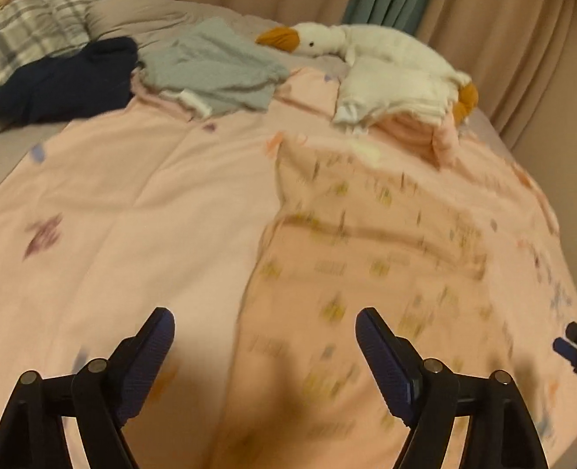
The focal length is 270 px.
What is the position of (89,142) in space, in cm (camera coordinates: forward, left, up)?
(29.2, 28.1, 13.5)

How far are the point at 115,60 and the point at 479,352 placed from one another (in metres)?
0.72

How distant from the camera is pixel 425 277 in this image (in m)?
0.31

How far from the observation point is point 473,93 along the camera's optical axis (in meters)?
0.68

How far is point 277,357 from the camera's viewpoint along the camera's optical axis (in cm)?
20.1

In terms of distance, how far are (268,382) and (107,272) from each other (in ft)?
0.55

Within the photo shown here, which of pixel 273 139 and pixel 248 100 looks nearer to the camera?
pixel 273 139

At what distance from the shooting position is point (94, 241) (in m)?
0.21

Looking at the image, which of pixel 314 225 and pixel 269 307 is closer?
pixel 269 307

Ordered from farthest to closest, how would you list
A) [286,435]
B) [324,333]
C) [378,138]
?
1. [378,138]
2. [324,333]
3. [286,435]

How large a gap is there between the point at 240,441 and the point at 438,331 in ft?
0.77

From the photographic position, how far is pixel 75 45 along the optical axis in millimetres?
380

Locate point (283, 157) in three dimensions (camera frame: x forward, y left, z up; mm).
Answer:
(383, 7, 112)

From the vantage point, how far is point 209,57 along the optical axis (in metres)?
0.44

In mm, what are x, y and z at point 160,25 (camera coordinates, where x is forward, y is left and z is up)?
(537, 354, 608)

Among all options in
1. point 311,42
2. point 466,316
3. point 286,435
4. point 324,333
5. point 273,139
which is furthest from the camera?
point 311,42

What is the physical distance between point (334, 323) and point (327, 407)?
7.8cm

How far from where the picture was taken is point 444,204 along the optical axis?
1.456ft

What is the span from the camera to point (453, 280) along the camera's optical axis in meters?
0.33

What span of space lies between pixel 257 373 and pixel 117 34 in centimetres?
76.4

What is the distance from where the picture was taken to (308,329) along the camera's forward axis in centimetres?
22.6

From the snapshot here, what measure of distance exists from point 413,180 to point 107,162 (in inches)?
19.52

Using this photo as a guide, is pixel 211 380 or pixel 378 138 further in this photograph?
pixel 378 138
